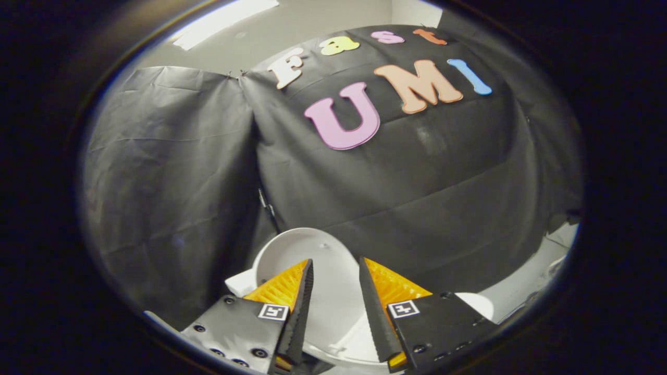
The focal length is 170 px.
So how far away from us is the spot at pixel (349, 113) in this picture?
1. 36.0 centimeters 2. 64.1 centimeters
2
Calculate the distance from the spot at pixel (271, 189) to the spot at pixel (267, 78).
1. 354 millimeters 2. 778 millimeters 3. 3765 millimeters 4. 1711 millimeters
2
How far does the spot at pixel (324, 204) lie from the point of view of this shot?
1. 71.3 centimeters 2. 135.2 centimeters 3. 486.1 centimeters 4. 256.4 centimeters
1
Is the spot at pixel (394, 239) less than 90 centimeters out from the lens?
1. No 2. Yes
2
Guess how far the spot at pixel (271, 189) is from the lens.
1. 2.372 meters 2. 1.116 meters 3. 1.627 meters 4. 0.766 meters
4
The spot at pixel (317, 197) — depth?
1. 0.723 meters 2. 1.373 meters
1
